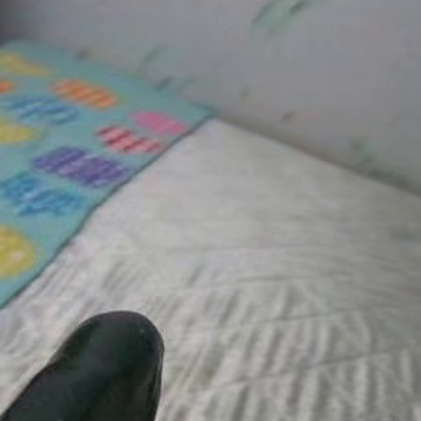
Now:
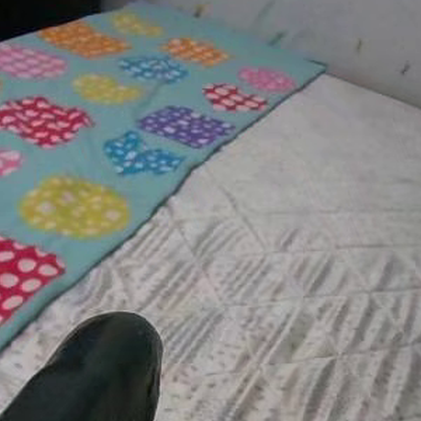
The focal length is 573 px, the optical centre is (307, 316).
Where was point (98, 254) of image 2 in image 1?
[6, 294]
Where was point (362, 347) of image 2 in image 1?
[273, 371]
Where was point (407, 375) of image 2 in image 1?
[316, 393]
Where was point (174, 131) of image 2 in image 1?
[70, 172]
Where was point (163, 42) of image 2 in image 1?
[49, 83]
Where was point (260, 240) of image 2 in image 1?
[166, 277]
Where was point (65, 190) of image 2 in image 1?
out of view
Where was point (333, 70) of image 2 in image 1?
[220, 115]
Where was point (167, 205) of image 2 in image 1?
[71, 245]
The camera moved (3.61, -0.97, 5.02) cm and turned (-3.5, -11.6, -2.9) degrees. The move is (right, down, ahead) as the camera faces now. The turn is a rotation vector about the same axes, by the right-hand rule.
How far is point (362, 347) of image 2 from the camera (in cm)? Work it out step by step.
Match in image 1: (273, 371)
Lens distortion: small
Corrected for the turn = (273, 371) rotated by (3.5, 11.6, 2.9) degrees = (388, 337)
Parallax in x = 388 - 362 = 26 px
Pixels from centre = 388 - 307 = 81 px
Depth = (focal length × move right - pixels from centre × move ahead) / parallax = (573 × 3.61 - 81 × 5.02) / 26 = (2068.53 - 406.62) / 26 = 1661.91 / 26 = 63.9 cm
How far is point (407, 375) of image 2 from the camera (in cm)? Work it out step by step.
Match in image 1: (316, 393)
Lens distortion: small
Corrected for the turn = (316, 393) rotated by (3.5, 11.6, 2.9) degrees = (430, 362)
Parallax in x = 430 - 407 = 23 px
Pixels from centre = 430 - 307 = 123 px
Depth = (focal length × move right - pixels from centre × move ahead) / parallax = (573 × 3.61 - 123 × 5.02) / 23 = (2068.53 - 617.46) / 23 = 1451.07 / 23 = 63.1 cm
